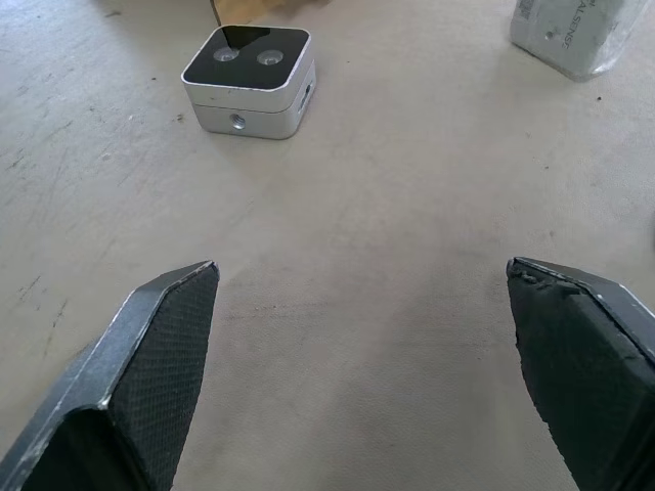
The depth of the surface at x=120, y=321 is 6.6 centimeters.
The depth of the surface at x=201, y=317 is 8.7 centimeters.
The depth of the surface at x=81, y=56 is 20.2 centimeters.
